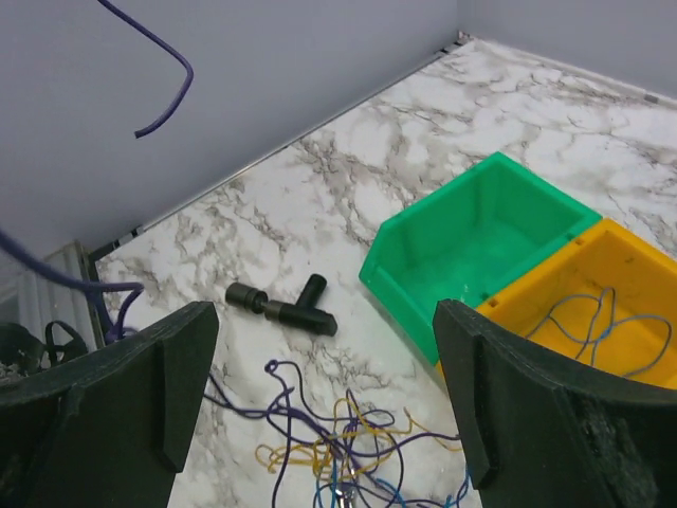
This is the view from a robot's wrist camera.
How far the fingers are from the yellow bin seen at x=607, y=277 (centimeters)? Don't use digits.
thirty-one centimetres
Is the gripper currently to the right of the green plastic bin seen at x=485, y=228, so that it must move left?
nope
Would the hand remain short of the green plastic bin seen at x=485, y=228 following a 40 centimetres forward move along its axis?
nope
